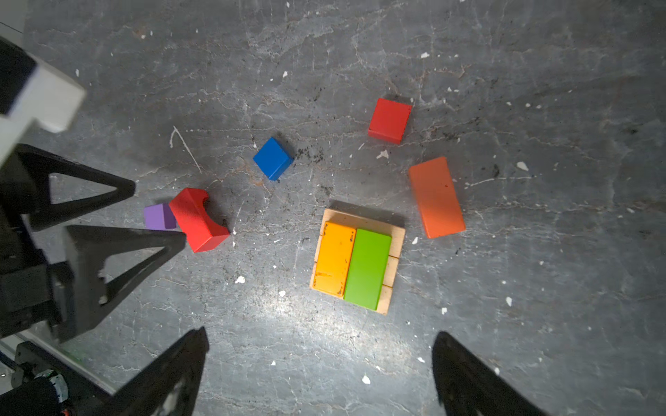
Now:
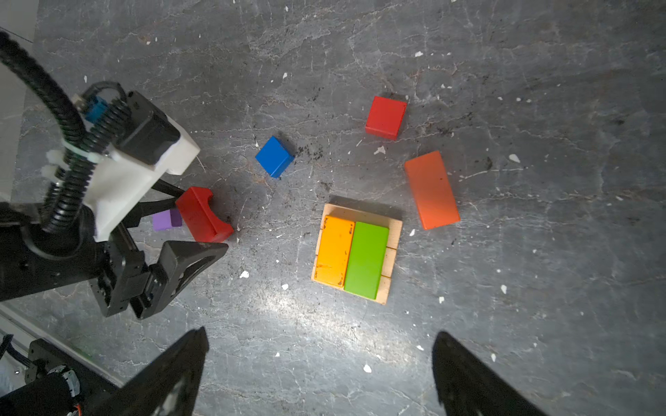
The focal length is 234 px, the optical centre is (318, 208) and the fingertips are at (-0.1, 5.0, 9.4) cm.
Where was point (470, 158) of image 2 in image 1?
[476, 165]
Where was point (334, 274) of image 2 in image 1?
[333, 282]
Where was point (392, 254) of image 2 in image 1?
[394, 263]
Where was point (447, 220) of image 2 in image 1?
[452, 228]
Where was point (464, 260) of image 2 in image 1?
[468, 271]
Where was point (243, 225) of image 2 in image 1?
[239, 229]
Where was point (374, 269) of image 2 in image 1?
[375, 278]
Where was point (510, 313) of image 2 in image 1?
[515, 327]
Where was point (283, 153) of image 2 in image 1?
[282, 155]
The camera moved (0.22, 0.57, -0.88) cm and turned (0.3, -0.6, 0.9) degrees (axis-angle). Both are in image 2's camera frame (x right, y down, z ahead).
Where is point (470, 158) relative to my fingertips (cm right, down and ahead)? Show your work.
Match in image 1: (476, 165)
Lens distortion: small
With the camera's turn undone = (476, 165) rotated by (-0.3, 0.6, -0.9) degrees = (479, 163)
Parallax in x = 479 - 470 = 9 px, too small to triangulate
Estimated depth ~ 20.9 cm
Right of the camera ~ 13.6 cm
Down from the camera ~ -4.2 cm
Offset = (right, down, depth) - fingertips = (13.6, -4.2, 20.9) - (-0.1, 5.0, 9.4) = (13.7, -9.2, 11.5) cm
If I closed now, would that point be between the fingertips? no
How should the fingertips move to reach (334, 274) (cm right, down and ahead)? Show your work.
Match in image 1: (333, 282)
Lens distortion: small
With the camera's turn undone = (333, 282) rotated by (-0.3, 0.6, -0.9) degrees = (337, 283)
Parallax in y = 283 - 274 = 9 px, too small to triangulate
Estimated depth ~ 21.4 cm
Right of the camera ~ 1.4 cm
Down from the camera ~ 5.6 cm
Offset = (right, down, depth) - fingertips = (1.4, 5.6, 21.4) - (-0.1, 5.0, 9.4) = (1.5, 0.6, 12.0) cm
If I closed now, would that point be between the fingertips? no
